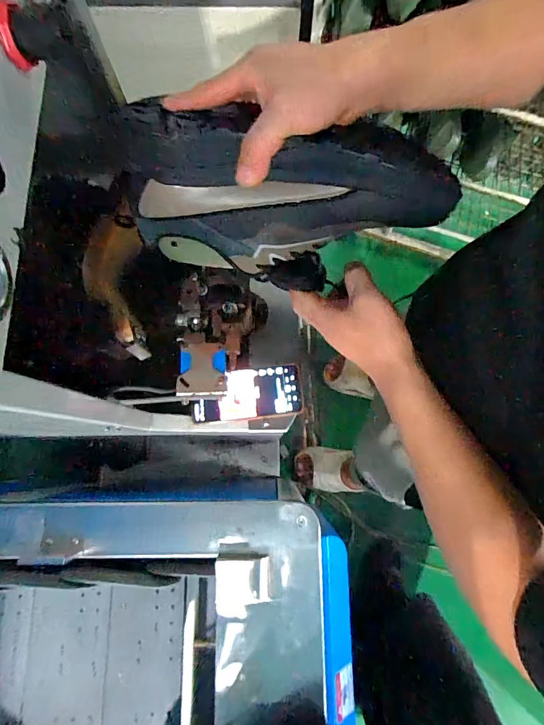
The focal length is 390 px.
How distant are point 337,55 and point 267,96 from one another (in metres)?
0.066

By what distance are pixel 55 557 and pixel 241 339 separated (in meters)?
0.445

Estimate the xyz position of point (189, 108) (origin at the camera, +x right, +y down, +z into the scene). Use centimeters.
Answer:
(-7.2, -22.2, 34.4)

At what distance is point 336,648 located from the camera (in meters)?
0.673

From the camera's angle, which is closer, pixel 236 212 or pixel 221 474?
pixel 236 212

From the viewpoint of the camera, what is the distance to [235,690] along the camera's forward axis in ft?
1.922

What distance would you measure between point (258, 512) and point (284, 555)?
76mm

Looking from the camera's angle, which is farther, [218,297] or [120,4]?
[120,4]

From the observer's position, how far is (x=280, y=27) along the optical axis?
0.837 m

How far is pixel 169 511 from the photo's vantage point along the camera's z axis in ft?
2.071

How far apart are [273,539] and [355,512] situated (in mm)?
695

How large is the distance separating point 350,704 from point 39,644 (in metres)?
0.512

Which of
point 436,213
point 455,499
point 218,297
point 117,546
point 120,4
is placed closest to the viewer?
point 455,499

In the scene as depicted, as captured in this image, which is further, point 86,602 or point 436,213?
point 86,602

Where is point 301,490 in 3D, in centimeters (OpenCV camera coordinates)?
(9.5, 41.1, 126.1)

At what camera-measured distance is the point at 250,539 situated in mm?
614

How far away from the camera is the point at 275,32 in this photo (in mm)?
851

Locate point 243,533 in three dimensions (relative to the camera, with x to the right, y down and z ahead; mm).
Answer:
(-45, 268, 618)

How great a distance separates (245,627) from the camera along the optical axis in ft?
1.944

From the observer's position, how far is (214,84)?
0.329 metres

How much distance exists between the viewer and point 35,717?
2.053 ft

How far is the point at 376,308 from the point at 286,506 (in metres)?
0.387

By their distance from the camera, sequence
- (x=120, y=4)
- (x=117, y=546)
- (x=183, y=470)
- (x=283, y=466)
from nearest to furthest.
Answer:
(x=117, y=546)
(x=120, y=4)
(x=183, y=470)
(x=283, y=466)
